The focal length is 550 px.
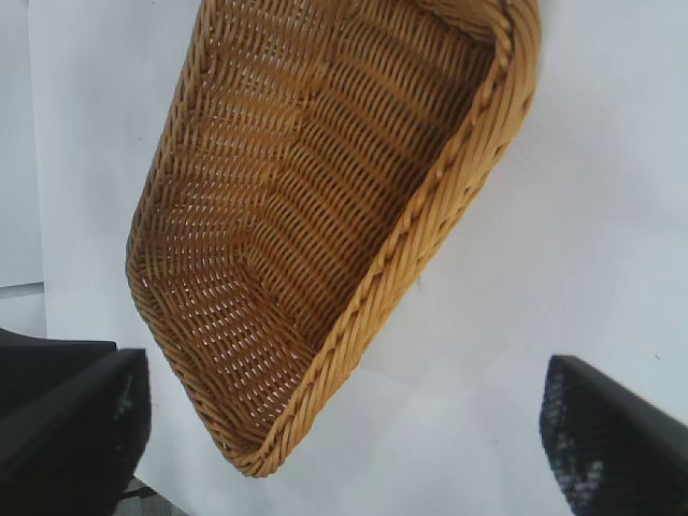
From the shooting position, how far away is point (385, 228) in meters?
0.321

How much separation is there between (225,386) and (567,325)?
20.0 cm

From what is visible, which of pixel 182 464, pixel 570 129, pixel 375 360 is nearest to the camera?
pixel 570 129

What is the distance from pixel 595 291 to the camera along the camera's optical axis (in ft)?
0.828

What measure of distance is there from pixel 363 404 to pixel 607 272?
16.6 centimetres

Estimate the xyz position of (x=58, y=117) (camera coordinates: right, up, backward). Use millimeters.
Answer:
(-313, 139, -603)

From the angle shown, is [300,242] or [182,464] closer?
[300,242]

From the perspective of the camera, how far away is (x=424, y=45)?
0.988ft

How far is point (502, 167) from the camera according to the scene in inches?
10.86

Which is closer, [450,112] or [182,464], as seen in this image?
[450,112]

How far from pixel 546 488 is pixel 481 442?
3.7cm

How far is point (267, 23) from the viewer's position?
1.037 ft

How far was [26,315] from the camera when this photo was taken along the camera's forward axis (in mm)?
703

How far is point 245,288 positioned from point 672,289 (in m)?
0.258

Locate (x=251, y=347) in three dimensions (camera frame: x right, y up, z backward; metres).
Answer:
(-0.064, -0.067, -0.363)

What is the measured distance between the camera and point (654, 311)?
239 millimetres

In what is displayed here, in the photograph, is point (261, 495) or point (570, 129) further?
point (261, 495)

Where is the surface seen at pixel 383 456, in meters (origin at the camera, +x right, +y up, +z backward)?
(0.022, -0.128, -0.335)

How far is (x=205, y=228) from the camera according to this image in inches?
14.77

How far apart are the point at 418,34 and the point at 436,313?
0.154 meters

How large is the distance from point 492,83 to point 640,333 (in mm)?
129

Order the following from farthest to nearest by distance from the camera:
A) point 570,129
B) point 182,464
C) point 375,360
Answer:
point 182,464, point 375,360, point 570,129

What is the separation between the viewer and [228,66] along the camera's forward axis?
0.319 metres
